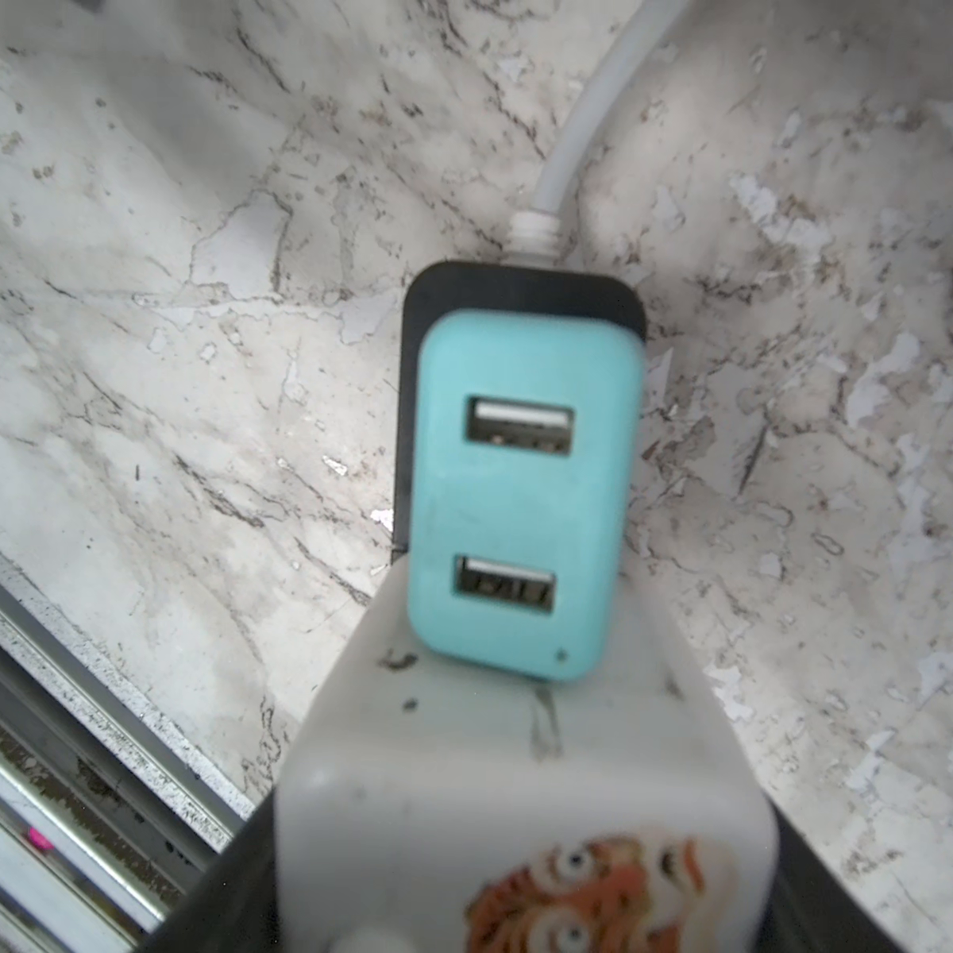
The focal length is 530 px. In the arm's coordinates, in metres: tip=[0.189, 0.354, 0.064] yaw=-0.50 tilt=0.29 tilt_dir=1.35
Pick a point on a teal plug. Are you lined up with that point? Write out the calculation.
Teal plug: at (526, 382)
Where the gripper would land: (512, 622)
Offset right in the image ~ 0.005 m
Offset up in the image ~ 0.066 m
Image right, in the arm's axes = (cos(yaw), sin(yaw)) = (cos(-0.50), sin(-0.50)) = (0.878, -0.479)
Image up, in the arm's axes = (-sin(yaw), cos(yaw)) = (0.479, 0.878)
Move = offset right * image right + offset up * image up = 0.005 * (0.878, -0.479) + 0.066 * (0.479, 0.878) = (0.036, 0.056) m
New position = tip + move = (0.189, 0.354) + (0.036, 0.056) = (0.225, 0.410) m
Length of the move = sqrt(0.036**2 + 0.056**2) = 0.067 m
Lined up (within 0.02 m)? 0.067 >= 0.02, so no
